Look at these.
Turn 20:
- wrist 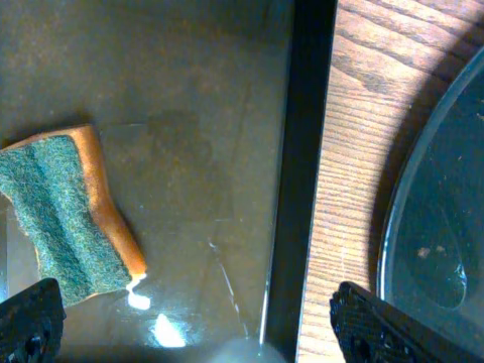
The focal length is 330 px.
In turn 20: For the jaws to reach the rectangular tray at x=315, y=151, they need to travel 2.4 in right, 0.5 in up and 3.3 in forward.
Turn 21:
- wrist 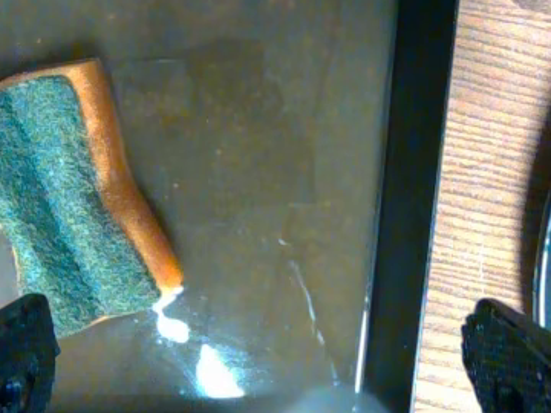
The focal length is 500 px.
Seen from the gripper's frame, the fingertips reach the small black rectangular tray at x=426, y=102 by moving 2.3 in right, 0.4 in up and 3.6 in forward.
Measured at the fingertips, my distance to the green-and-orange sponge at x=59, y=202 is 4.0 in.
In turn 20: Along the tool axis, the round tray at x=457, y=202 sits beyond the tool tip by 4.5 in.
